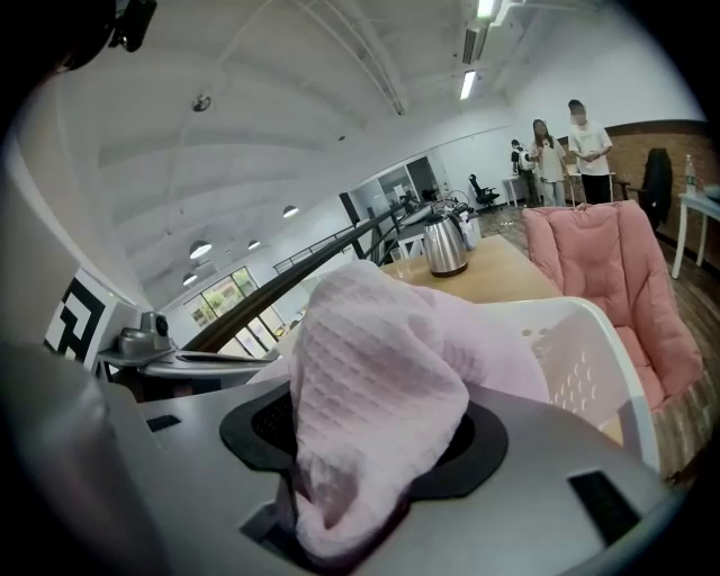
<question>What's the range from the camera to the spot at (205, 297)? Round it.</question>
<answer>5.3 metres</answer>
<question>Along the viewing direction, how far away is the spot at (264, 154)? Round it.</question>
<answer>3.1 metres</answer>
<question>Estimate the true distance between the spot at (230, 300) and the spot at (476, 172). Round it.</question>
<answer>9.8 metres</answer>
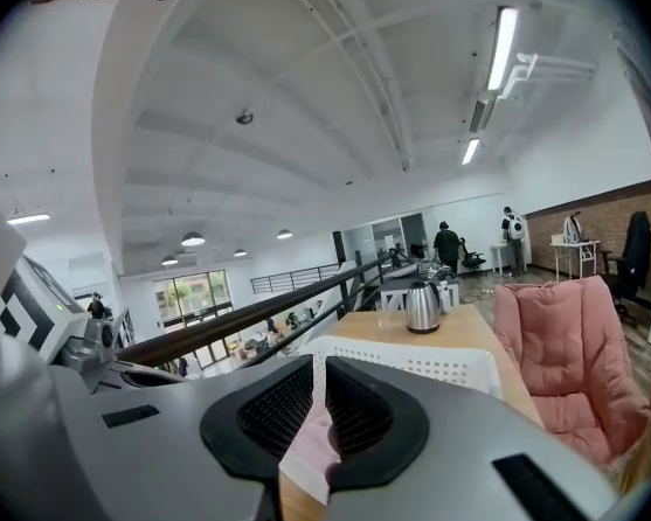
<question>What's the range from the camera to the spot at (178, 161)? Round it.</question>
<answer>2.6 metres</answer>
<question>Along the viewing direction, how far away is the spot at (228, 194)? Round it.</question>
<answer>4.4 metres</answer>
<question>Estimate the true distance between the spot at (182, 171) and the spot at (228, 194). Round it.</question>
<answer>1.5 metres</answer>
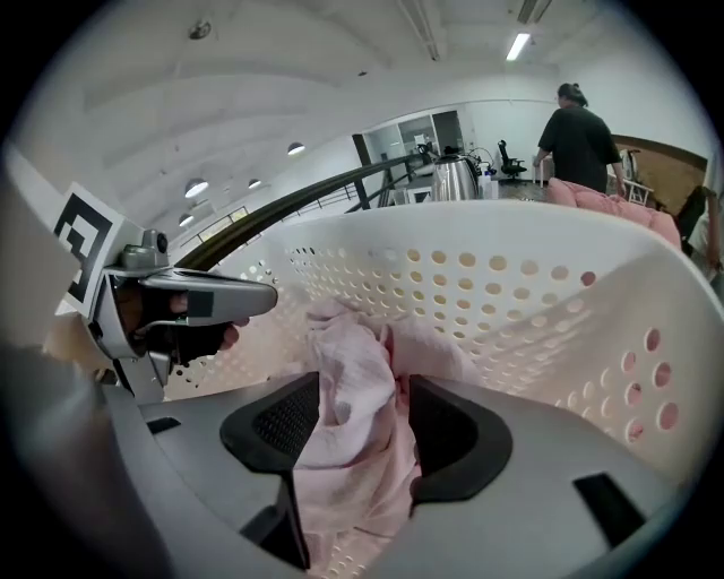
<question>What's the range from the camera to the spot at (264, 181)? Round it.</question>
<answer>5.6 metres</answer>
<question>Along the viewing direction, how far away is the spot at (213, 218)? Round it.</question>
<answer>4.7 metres</answer>
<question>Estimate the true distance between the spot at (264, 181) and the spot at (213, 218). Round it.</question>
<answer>2.5 metres</answer>
